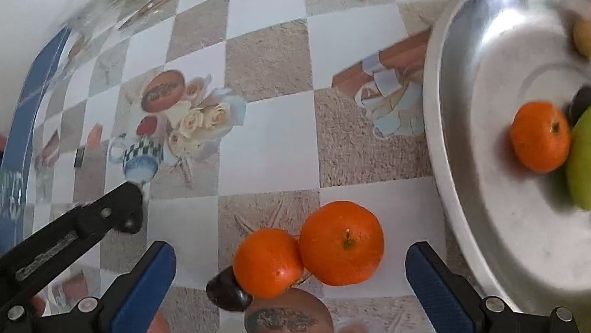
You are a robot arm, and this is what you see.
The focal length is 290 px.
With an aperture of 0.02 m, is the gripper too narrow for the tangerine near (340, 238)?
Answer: Yep.
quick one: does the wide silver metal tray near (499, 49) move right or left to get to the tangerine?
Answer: Left.
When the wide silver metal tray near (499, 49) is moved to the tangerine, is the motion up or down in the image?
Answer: Down.
